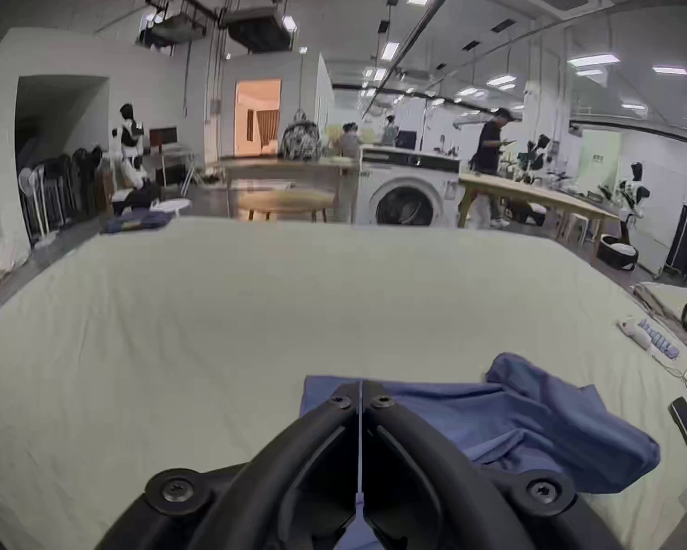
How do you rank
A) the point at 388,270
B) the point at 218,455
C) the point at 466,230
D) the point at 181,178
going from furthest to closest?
the point at 181,178
the point at 466,230
the point at 388,270
the point at 218,455

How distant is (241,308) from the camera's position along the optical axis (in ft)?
1.546

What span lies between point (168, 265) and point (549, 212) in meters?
5.124

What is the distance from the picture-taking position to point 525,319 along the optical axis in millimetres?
481

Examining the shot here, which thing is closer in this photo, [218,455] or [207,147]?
[218,455]

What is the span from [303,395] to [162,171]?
5628 millimetres

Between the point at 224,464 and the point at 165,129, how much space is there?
5904 millimetres

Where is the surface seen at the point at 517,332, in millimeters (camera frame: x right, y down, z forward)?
(349, 119, 446)

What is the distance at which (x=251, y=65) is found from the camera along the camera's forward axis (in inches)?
183.53

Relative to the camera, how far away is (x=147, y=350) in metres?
0.339

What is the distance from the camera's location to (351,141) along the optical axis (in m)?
5.553

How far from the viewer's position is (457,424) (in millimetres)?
286

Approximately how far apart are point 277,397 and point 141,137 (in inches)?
161.28

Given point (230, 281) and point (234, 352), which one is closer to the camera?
point (234, 352)

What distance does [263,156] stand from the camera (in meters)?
1.669

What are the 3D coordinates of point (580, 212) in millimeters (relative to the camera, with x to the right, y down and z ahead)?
(1828, -472, 1435)

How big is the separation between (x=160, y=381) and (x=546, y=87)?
785.4 cm

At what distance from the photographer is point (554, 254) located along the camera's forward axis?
0.851 m

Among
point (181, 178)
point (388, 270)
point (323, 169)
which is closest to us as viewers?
point (388, 270)

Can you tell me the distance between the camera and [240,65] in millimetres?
4647

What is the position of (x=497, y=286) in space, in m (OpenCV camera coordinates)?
(0.396, 0.033, 0.599)

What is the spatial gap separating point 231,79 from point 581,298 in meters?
7.271

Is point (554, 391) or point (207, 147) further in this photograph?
point (207, 147)
